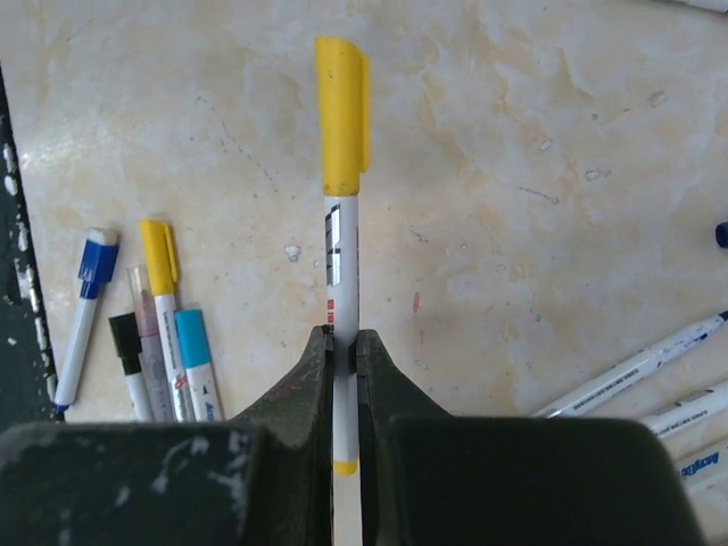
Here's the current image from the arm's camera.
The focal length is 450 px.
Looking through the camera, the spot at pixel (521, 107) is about 0.20 metres away.
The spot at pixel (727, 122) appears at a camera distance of 0.18 metres.
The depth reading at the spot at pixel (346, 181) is 0.13 metres.
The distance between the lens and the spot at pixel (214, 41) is 0.23 metres.
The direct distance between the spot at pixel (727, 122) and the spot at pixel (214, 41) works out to 0.24 metres.
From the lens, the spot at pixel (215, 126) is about 0.23 metres away.
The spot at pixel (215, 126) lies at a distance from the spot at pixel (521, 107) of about 0.15 metres.
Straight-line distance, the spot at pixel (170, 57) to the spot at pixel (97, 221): 0.10 metres.
